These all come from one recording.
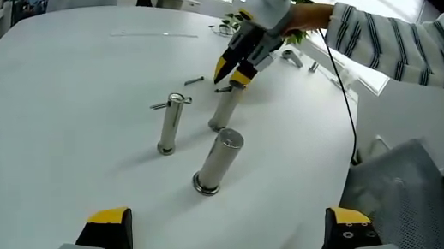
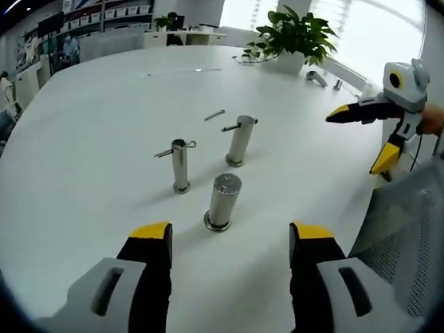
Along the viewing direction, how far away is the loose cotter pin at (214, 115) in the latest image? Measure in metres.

About 0.301 m.

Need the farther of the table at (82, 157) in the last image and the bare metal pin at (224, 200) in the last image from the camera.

The table.

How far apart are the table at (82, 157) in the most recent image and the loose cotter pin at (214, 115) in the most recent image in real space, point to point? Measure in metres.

About 0.235 m.

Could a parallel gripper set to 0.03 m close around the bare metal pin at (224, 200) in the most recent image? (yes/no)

Yes.

